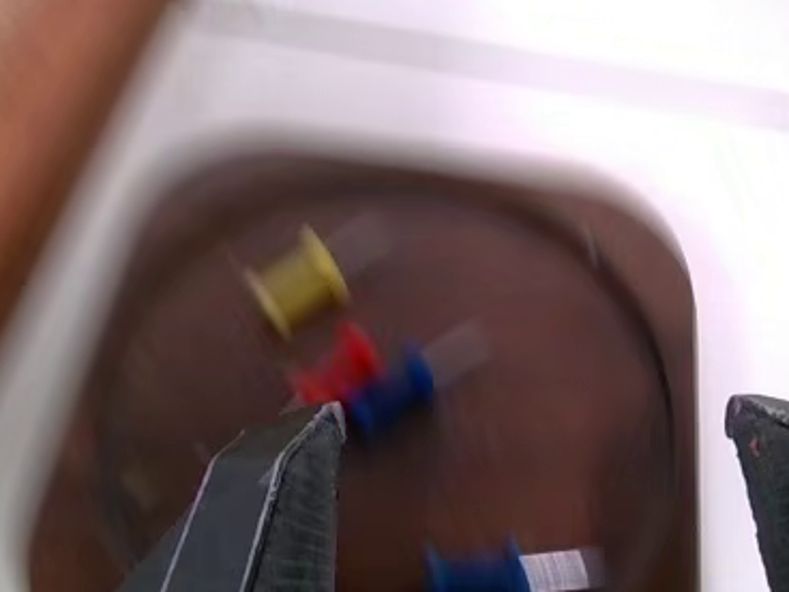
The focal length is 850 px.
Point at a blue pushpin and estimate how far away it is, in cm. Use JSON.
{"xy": [502, 580], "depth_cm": 11.4}
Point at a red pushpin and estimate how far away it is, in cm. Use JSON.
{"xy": [350, 367], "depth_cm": 13.1}
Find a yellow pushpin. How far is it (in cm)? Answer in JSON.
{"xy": [307, 282], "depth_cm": 13.8}
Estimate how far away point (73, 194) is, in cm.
14.5
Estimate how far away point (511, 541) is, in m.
0.12
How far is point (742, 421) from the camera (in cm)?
10.0
